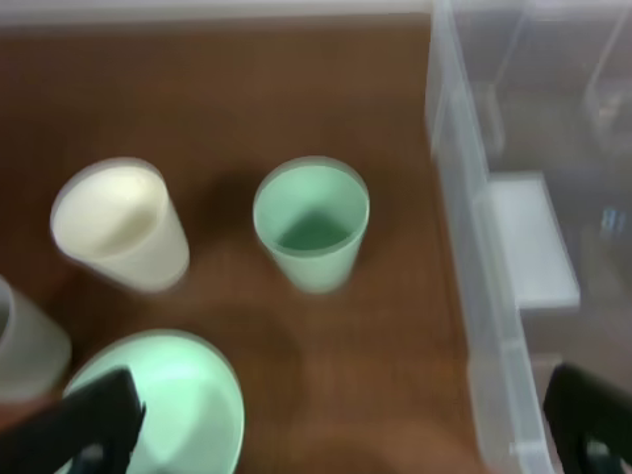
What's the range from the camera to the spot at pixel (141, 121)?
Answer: 46.3 cm
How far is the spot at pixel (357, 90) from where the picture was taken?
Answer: 46.5 cm
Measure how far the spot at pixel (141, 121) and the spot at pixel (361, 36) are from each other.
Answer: 27.1 cm
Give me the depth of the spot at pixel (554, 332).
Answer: 31.8 cm
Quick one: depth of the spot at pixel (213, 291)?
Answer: 36.1 cm
